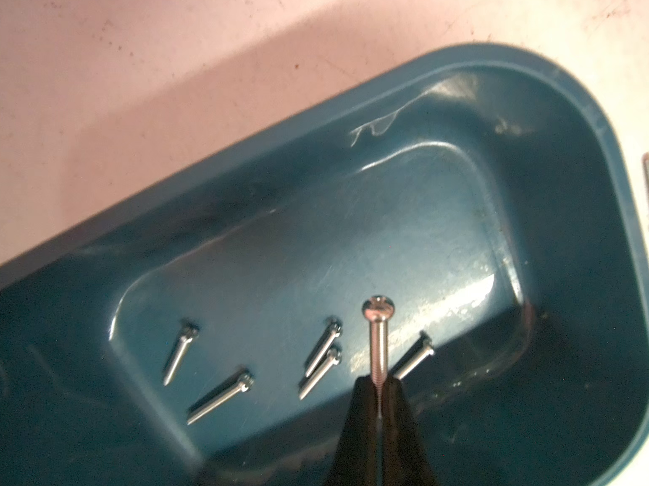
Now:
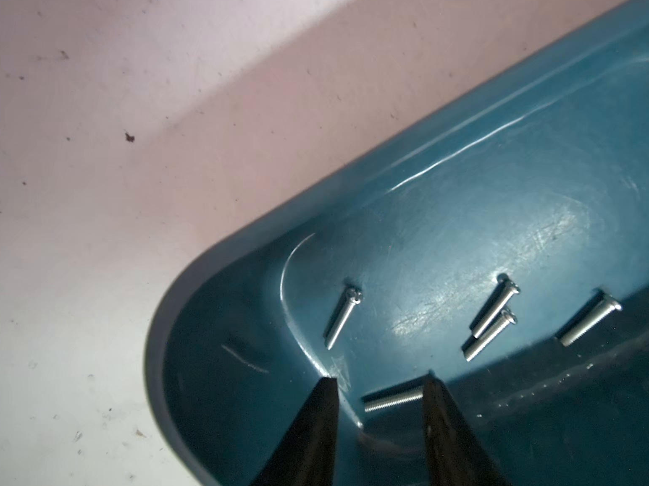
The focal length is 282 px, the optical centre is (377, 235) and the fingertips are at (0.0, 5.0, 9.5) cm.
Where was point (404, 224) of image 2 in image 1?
[236, 268]
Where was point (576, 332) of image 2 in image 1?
[402, 372]
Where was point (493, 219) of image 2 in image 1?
[317, 268]
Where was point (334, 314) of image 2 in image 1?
[172, 350]
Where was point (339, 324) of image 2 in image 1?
[174, 360]
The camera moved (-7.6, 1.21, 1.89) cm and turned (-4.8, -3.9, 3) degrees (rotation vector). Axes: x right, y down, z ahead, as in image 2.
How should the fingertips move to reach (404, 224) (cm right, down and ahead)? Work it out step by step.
Match in image 1: (236, 268)
Lens distortion: small
Without the rotation = (236, 268) rotated by (4.8, 3.9, -3) degrees = (261, 250)
Shift in x = 261 - 404 = -143 px
Pixels from centre = 261 - 377 = -116 px
Depth = (focal length × move right - pixels from centre × move ahead) / shift = (282 × (-7.6) - (-116) × 1.89) / (-143) = (-2143.2 - (-219.24)) / (-143) = -1923.96 / (-143) = 13.5 cm
Right of the camera = (x - centre x) × depth / focal length = (404 - 377) × 13.5 / 282 = 1.3 cm
Down from the camera = (y - centre y) × depth / focal length = (224 - 235) × 13.5 / 282 = -0.5 cm
From the fingertips = (right, down, depth) - fingertips = (1.3, -0.5, 13.5) - (0.0, 5.0, 9.5) = (1.3, -5.5, 4.0) cm
Between the fingers? no
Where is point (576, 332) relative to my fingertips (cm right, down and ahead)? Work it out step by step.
Match in image 1: (402, 372)
Lens distortion: small
Without the rotation = (402, 372) rotated by (4.8, 3.9, -3) degrees = (427, 343)
Shift in x = 427 - 576 = -149 px
Pixels from centre = 427 - 377 = 50 px
Depth = (focal length × move right - pixels from centre × move ahead) / shift = (282 × (-7.6) - 50 × 1.89) / (-149) = (-2143.2 - 94.5) / (-149) = -2237.7 / (-149) = 15.0 cm
Right of the camera ≈ 10.6 cm
Down from the camera ≈ 4.8 cm
From the fingertips = (right, down, depth) - fingertips = (10.6, 4.8, 15.0) - (0.0, 5.0, 9.5) = (10.6, -0.2, 5.5) cm
Between the fingers? no
